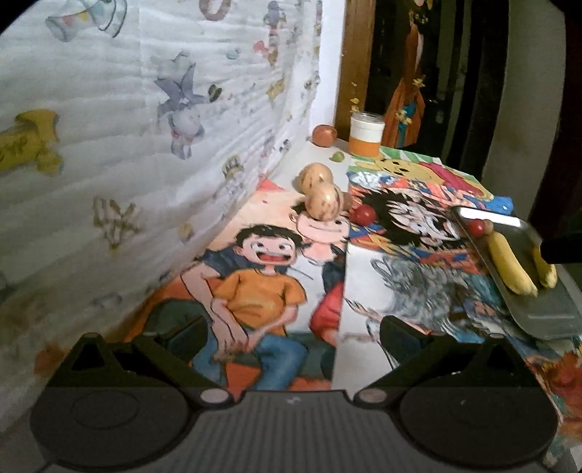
Given the small red fruit at (476, 227) and the small green fruit at (337, 156), the farther one from the lens is the small green fruit.
The reddish apple measures 2.6 inches across.
From the lens, the patterned white sheet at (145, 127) is about 4.9 inches away.
The direct distance between the small red fruit at (476, 227) and the small green fruit at (337, 156) works out to 13.3 inches.
